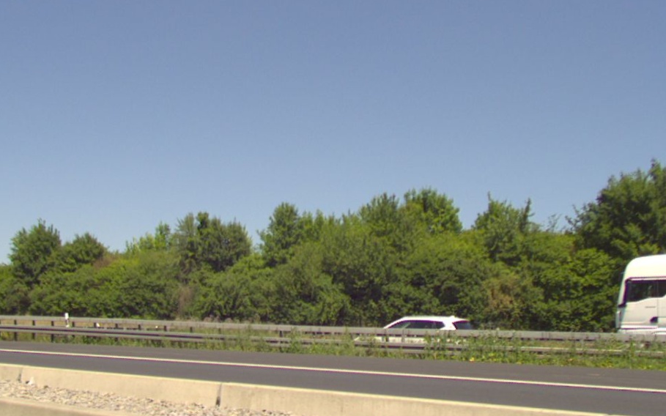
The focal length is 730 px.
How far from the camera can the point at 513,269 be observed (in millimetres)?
51413

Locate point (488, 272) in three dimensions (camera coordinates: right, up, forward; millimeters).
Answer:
(10521, -4407, 52022)

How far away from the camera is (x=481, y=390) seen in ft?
43.6

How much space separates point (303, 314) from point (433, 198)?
17.4 m

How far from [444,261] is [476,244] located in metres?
4.19

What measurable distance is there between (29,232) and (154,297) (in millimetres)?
21326

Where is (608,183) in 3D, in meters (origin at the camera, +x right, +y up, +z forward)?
(17.22, 1.33, 49.76)

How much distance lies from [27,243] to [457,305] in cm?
4477

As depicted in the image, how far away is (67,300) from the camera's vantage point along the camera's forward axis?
218 ft

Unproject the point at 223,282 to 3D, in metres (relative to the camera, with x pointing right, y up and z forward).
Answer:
(-9.10, -5.90, 59.67)

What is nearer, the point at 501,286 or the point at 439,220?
the point at 501,286

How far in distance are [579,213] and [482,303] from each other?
9.68 meters

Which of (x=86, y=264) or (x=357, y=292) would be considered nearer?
(x=357, y=292)

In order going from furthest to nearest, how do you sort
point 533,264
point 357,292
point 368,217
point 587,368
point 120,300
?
point 120,300 → point 368,217 → point 357,292 → point 533,264 → point 587,368

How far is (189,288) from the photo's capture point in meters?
62.7

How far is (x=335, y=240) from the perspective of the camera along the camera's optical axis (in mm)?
56990

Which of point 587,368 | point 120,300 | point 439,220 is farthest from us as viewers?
point 439,220

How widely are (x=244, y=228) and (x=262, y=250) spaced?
2.72 metres

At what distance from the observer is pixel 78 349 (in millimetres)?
25492

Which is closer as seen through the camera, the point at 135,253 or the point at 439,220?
the point at 439,220

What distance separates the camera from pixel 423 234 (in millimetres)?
58752

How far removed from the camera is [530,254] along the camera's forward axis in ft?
171

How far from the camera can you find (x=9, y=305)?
6963 cm
